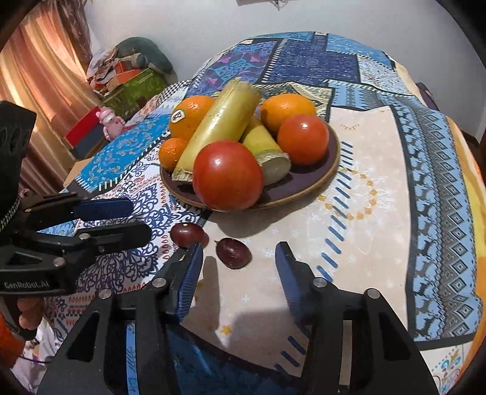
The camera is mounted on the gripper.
Prompt: If the reddish fruit near <227, 173> and the large orange near <186, 117> were lined up directly in front of the lens without changing how far each is from it, which would be at least partly hidden, the reddish fruit near <227, 173> or the large orange near <186, 117>?
Response: the large orange

Prompt: Would `dist(the reddish fruit near <227, 173>) < dist(the large orange near <186, 117>)` evaluate to true, with dist measured from the camera?
Response: yes

